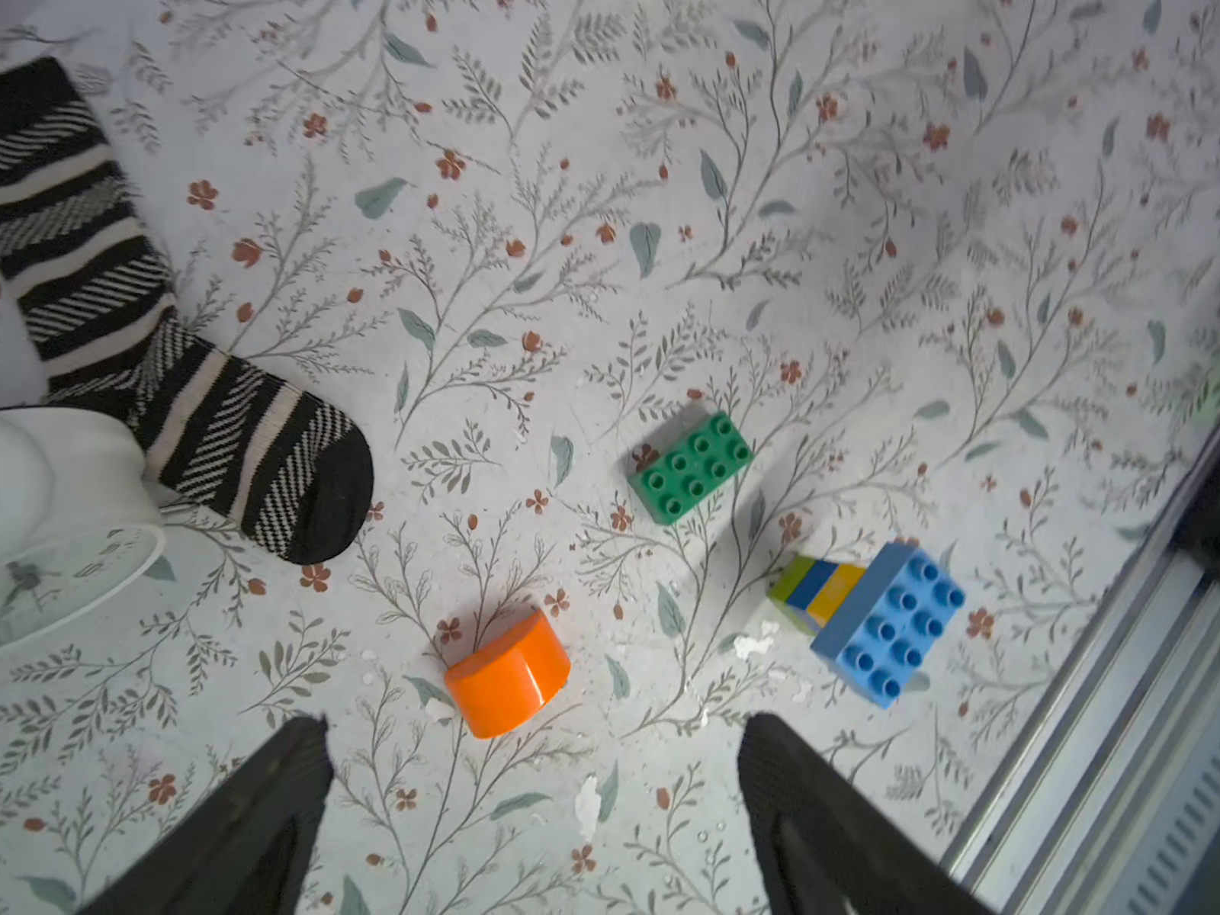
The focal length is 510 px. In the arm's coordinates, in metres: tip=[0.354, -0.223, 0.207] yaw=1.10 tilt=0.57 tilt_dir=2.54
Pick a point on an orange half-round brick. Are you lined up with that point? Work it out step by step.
Orange half-round brick: pixel (508, 678)
Spot straight below the gripper: (520, 586)
Offset right in the picture ≈ -0.006 m
Offset up in the picture ≈ -0.039 m
Picture right, in the arm's axes = (cos(yaw), sin(yaw)) = (cos(1.10), sin(1.10)) = (0.454, 0.891)
Picture up, in the arm's axes = (-sin(yaw), cos(yaw)) = (-0.891, 0.454)
Move = offset right * picture right + offset up * picture up = -0.006 * (0.454, 0.891) + (-0.039) * (-0.891, 0.454) = (0.032, -0.023) m
Goal = tip + move = (0.354, -0.223) + (0.032, -0.023) = (0.386, -0.246) m
Length of the move = sqrt(0.032^2 + (-0.023)^2) = 0.039 m
Lined up (within 0.02 m)? 0.039 >= 0.02, so no
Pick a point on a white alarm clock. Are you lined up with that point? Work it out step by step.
White alarm clock: pixel (5, 516)
Spot straight below the gripper: (520, 586)
Offset right in the picture ≈ -0.170 m
Offset up in the picture ≈ 0.039 m
Picture right, in the arm's axes = (cos(yaw), sin(yaw)) = (cos(1.10), sin(1.10)) = (0.454, 0.891)
Picture up, in the arm's axes = (-sin(yaw), cos(yaw)) = (-0.891, 0.454)
Move = offset right * picture right + offset up * picture up = -0.170 * (0.454, 0.891) + 0.039 * (-0.891, 0.454) = (-0.112, -0.134) m
Goal = tip + move = (0.354, -0.223) + (-0.112, -0.134) = (0.242, -0.357) m
Length of the move = sqrt((-0.112)^2 + (-0.134)^2) = 0.175 m
Lined up (within 0.02 m)? 0.175 >= 0.02, so no
